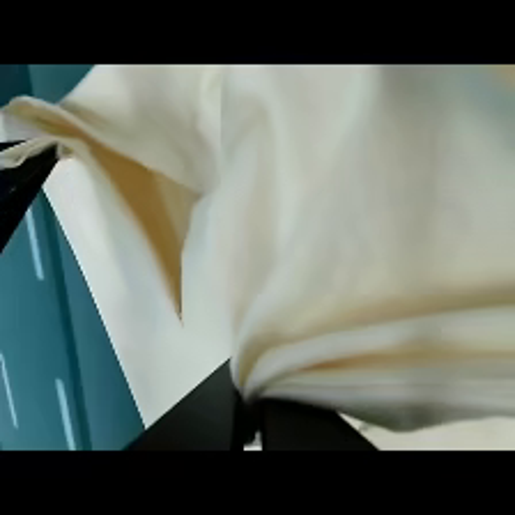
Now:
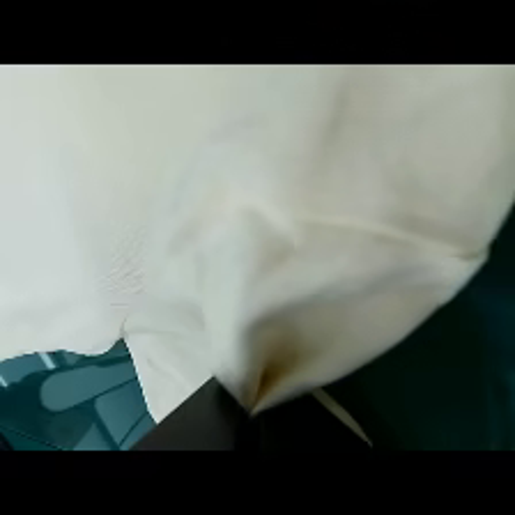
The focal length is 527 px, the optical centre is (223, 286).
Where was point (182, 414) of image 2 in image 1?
on the gripper
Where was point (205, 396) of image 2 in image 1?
on the gripper
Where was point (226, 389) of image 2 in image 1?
on the gripper
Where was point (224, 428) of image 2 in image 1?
on the gripper
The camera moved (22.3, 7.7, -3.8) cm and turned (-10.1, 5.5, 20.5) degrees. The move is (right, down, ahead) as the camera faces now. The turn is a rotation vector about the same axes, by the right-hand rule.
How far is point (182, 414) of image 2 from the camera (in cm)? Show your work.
Same point in image 1: it moves with the camera, so can't triangulate
Depth: about 12.1 cm
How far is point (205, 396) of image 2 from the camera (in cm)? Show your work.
Same point in image 1: it moves with the camera, so can't triangulate
Depth: about 13.2 cm
